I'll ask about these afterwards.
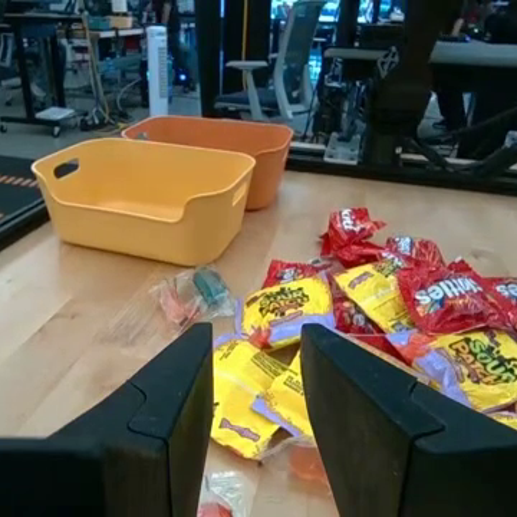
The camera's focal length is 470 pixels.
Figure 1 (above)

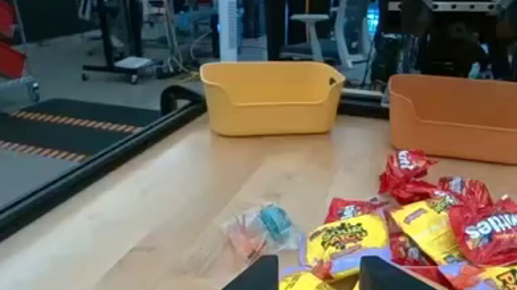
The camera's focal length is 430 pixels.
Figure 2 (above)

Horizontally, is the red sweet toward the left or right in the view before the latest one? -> Right.
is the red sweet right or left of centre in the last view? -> Right.
